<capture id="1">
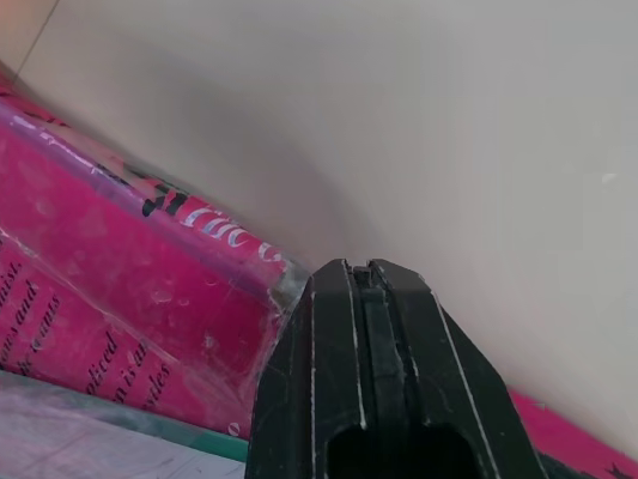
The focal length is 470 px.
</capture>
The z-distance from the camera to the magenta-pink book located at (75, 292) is 4.7 in.
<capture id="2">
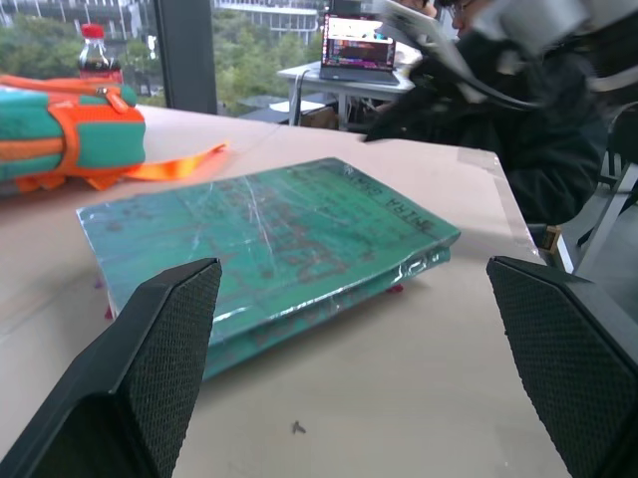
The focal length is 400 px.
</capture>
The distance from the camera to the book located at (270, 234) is 11.0 in.
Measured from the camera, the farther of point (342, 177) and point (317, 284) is point (342, 177).
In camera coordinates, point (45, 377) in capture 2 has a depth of 8.6 in.
